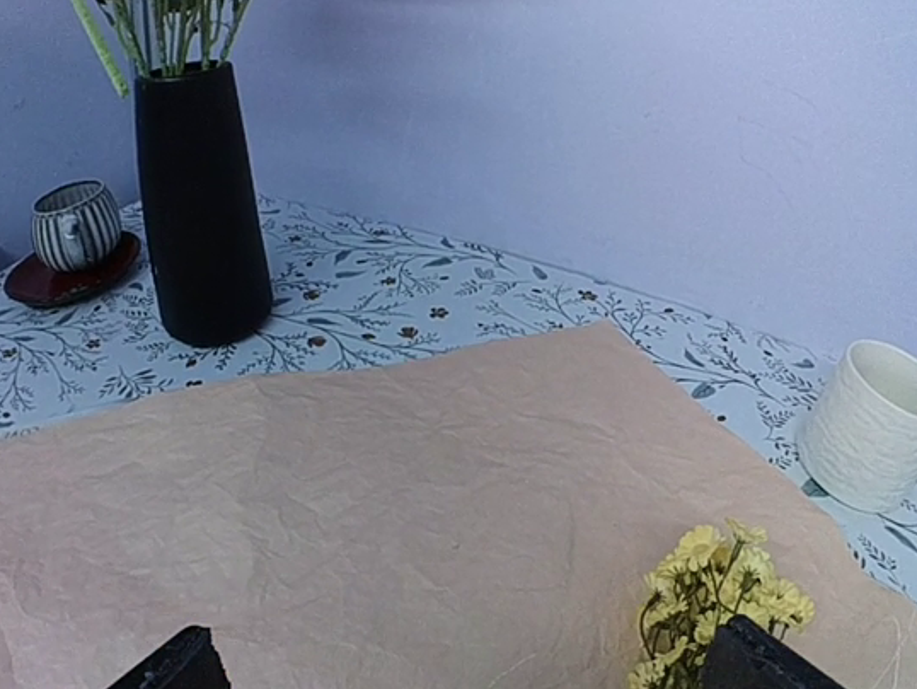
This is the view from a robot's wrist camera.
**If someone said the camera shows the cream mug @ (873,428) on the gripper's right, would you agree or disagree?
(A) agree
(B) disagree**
A

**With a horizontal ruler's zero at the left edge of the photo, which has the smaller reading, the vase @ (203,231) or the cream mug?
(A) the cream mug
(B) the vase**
B

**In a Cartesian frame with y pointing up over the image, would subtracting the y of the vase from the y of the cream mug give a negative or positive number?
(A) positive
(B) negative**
B

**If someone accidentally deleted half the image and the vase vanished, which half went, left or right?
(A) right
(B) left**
B

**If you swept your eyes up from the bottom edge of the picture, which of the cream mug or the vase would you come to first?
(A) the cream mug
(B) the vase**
A

